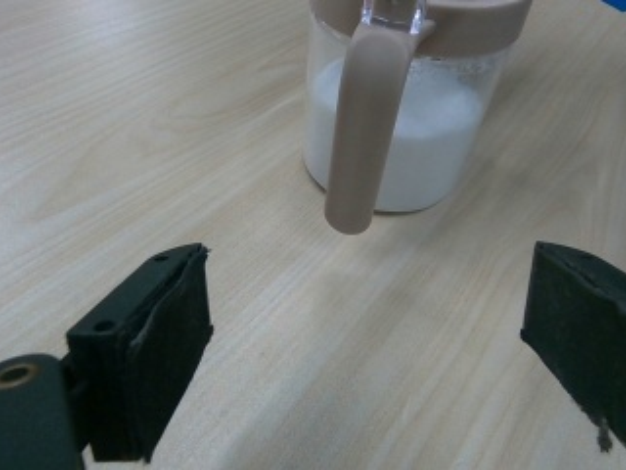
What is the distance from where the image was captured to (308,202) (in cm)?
19.5

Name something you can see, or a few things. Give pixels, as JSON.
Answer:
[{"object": "clear jug", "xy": [407, 108]}]

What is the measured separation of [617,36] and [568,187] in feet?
0.762

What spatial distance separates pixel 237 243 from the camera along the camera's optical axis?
6.96 inches

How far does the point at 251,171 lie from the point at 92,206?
7.1cm

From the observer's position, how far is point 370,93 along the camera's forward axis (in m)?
0.117

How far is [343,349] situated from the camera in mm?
148

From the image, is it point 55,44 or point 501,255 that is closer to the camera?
point 501,255

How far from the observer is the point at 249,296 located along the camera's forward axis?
0.527 feet

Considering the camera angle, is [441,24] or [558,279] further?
[441,24]

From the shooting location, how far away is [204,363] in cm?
14.3

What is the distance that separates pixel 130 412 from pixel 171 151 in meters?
0.167

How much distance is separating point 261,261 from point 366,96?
81mm

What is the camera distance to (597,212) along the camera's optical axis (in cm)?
20.2

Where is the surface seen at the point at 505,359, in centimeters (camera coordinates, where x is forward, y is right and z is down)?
(14.9, 7.0, 4.5)

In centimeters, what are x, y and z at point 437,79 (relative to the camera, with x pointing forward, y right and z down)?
(14.2, 4.3, -5.3)

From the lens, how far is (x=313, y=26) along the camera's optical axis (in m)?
0.156

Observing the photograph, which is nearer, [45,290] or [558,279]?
[558,279]
